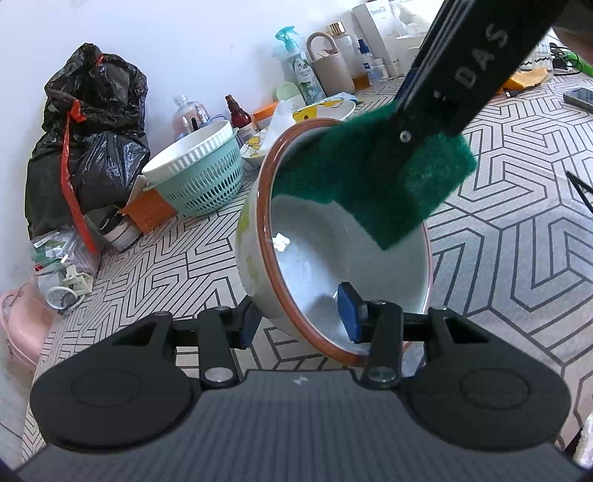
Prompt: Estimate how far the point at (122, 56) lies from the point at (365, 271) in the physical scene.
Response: About 61.6 centimeters apart.

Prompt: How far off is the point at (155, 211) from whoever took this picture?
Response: Roughly 42.7 centimeters.

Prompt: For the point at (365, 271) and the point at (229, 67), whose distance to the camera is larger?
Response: The farther one is the point at (229, 67).

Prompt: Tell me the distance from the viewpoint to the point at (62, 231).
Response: Close to 36.8 centimeters.

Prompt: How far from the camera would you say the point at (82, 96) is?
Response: Close to 36.2 centimeters.

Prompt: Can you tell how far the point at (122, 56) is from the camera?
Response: It's about 40.5 centimeters away.

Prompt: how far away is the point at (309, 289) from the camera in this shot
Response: Close to 13.5 centimeters.

